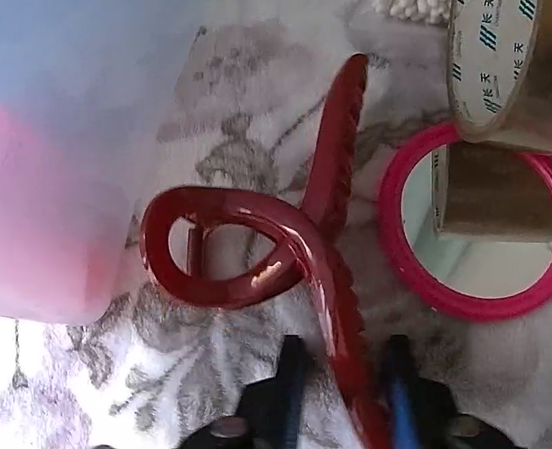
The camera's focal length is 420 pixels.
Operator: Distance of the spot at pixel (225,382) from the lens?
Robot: About 13.2 cm
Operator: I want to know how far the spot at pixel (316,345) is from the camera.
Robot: About 13.0 cm
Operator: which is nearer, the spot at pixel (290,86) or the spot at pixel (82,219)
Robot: The spot at pixel (82,219)
